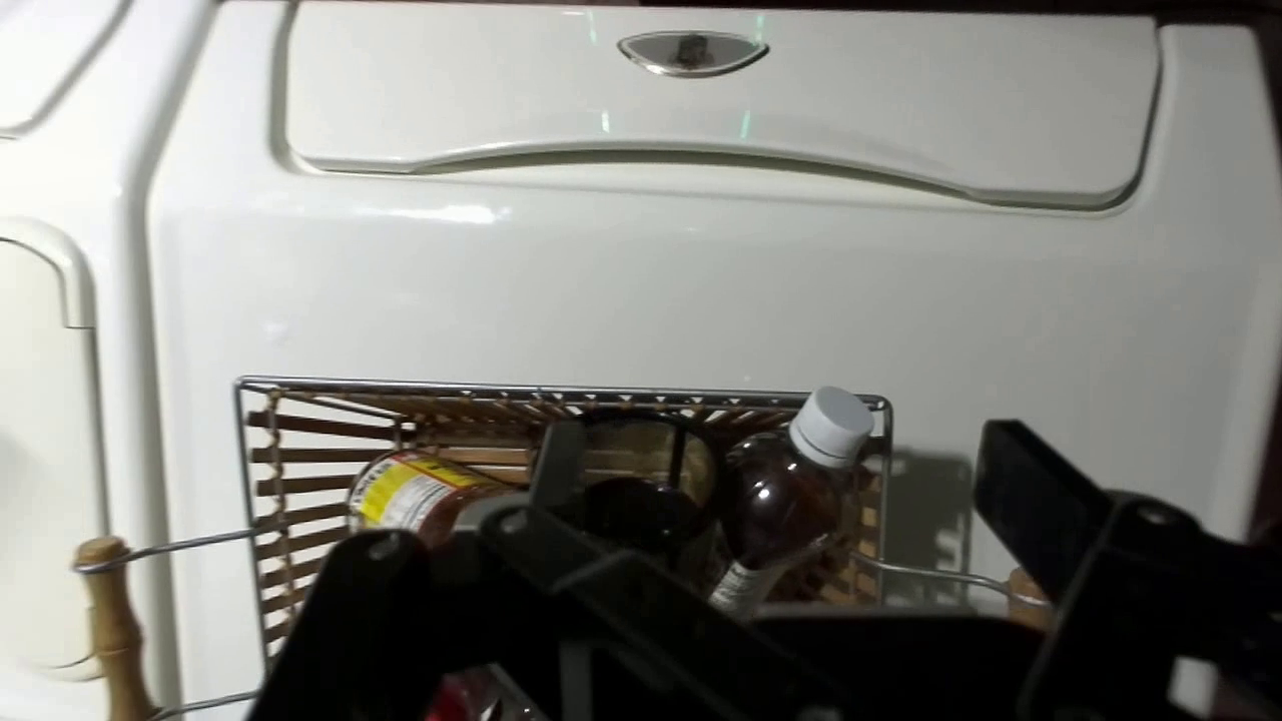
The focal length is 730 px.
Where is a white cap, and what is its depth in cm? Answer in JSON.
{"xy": [829, 429], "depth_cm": 31.0}
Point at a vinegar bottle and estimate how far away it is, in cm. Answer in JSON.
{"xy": [794, 462], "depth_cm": 33.1}
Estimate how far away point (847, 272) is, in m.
0.426
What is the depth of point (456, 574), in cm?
11.2
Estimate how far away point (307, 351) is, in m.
0.480
